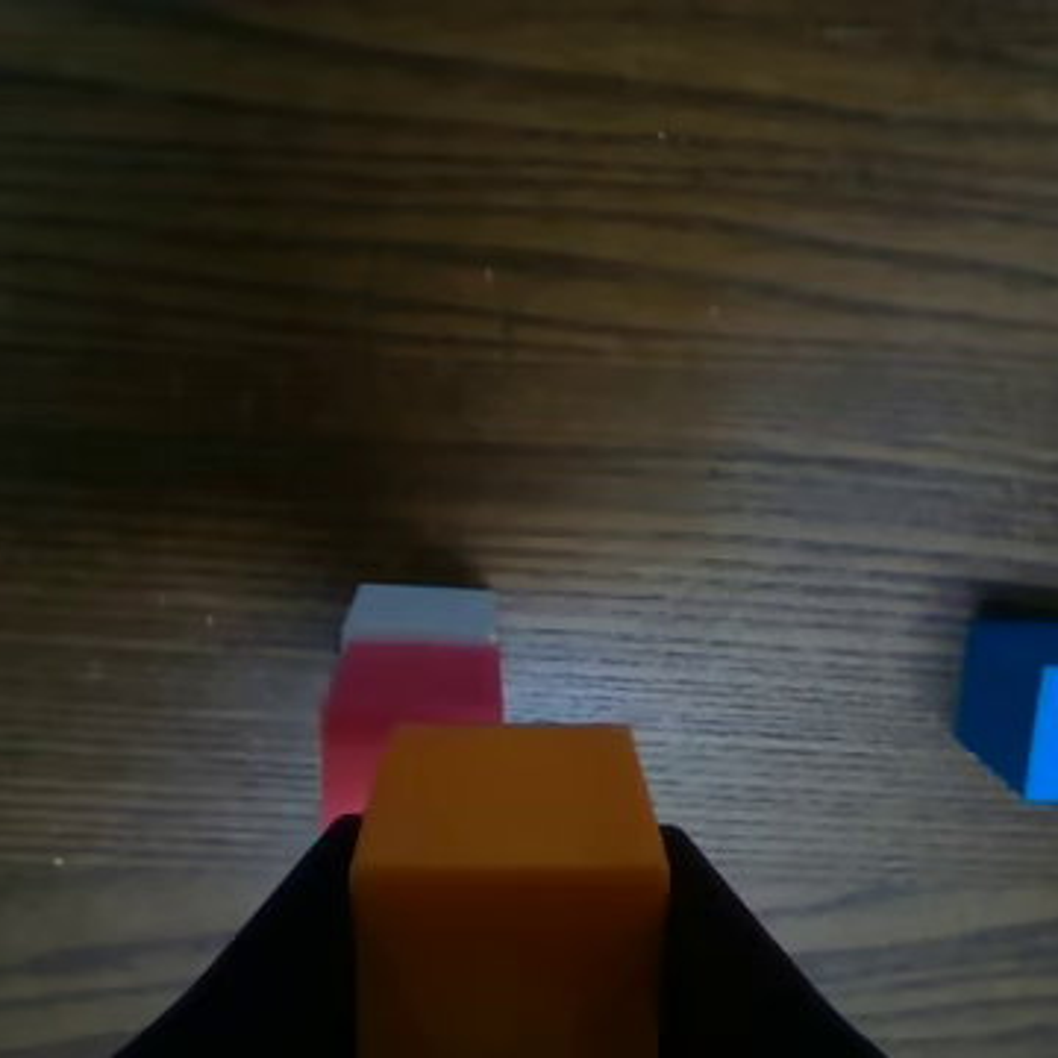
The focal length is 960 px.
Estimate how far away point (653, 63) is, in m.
0.166
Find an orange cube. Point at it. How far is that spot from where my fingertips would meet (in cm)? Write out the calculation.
Where the fingertips would meet: pixel (498, 883), depth ≈ 9.6 cm
Orange cube: pixel (506, 883), depth ≈ 7.8 cm
Forward = object depth - fingertip depth = 7.8 - 9.6 = -1.8 cm
Right of the fingertips ≈ 0.1 cm
Down from the fingertips ≈ -0.7 cm
Straight-line distance = sqrt(forward^2 + right^2 + down^2) = sqrt((-1.8)^2 + 0.1^2 + (-0.7)^2) = 1.9 cm
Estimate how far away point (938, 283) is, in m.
0.175
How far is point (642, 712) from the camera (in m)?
0.191
